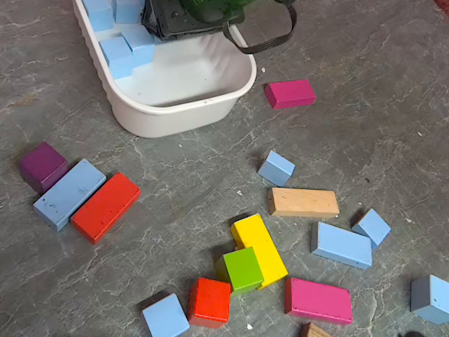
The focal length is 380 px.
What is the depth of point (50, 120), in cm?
39.2
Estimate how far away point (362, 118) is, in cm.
51.8
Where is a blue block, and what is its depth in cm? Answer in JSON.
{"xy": [64, 198], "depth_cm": 34.0}
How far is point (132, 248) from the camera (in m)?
0.347
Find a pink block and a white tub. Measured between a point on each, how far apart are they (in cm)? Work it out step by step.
Pink block: at (317, 302), depth ≈ 35.0 cm
White tub: at (185, 87), depth ≈ 46.0 cm
Offset across the image ≈ 23.5 cm
Depth offset = 46.0 - 35.0 = 11.0 cm
Total distance = sqrt(offset across the image^2 + depth offset^2) = sqrt(23.5^2 + 11.0^2) = 25.9 cm
